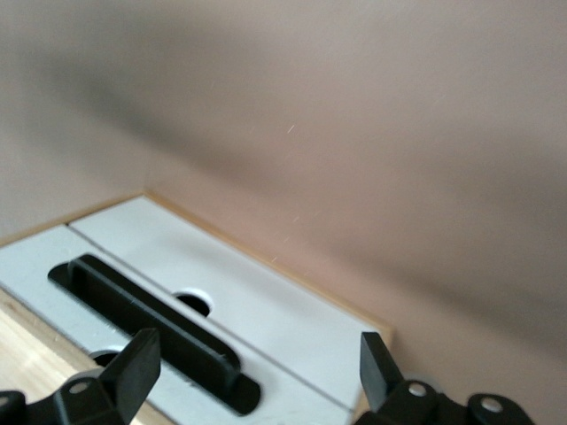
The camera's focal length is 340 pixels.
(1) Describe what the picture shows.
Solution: Two black gripper fingers are in front of a white panel with a long black handle, round holes and wood-coloured edges, next to a plain pinkish-beige surface.
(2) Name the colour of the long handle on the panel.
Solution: The long handle is black.
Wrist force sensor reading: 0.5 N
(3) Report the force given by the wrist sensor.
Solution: 0.5 N
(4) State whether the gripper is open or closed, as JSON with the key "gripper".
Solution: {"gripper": "open"}
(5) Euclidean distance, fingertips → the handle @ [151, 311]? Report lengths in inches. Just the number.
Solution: 5.0
